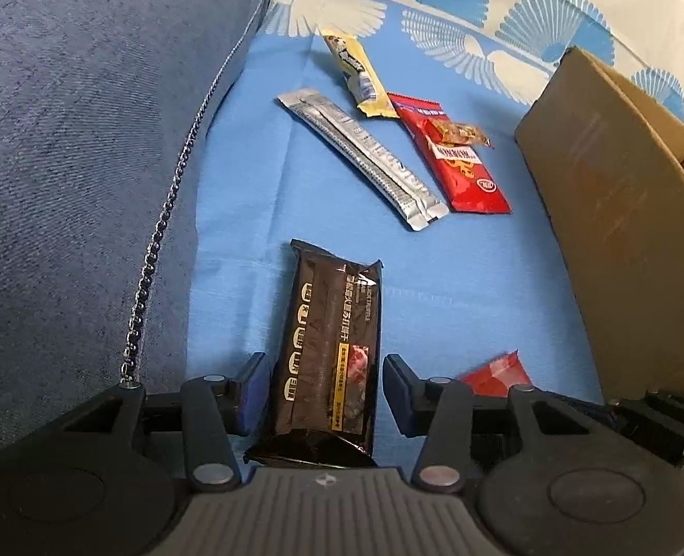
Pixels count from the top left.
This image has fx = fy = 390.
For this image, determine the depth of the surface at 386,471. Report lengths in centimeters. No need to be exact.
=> Roughly 6 cm from the viewpoint.
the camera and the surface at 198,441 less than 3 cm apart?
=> Nope.
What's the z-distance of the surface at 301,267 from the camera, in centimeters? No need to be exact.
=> It's about 19 cm away.
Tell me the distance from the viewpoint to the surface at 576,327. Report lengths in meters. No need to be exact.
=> The depth is 0.25 m.
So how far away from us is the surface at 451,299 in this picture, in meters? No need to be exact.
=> I'd estimate 0.23 m.
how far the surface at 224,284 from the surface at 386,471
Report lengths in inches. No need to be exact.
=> Around 6 in.
